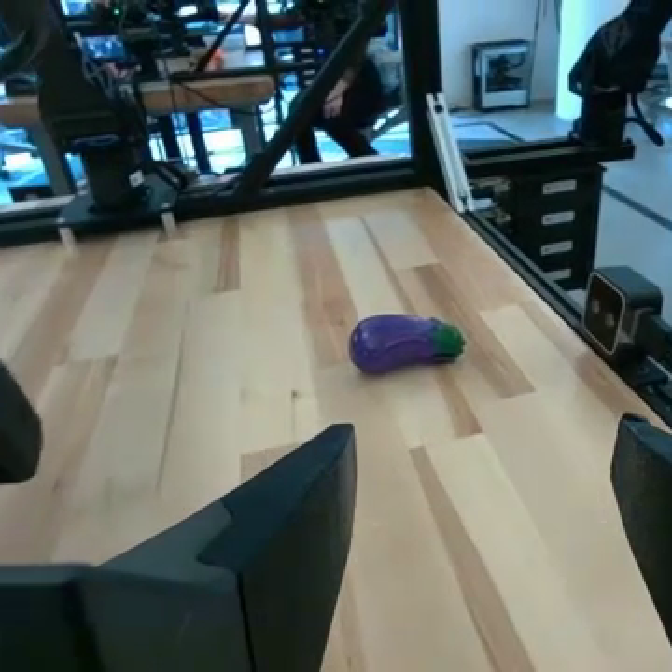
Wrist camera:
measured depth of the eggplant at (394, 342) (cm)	39.8
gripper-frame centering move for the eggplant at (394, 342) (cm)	3.1 left, 8.1 down
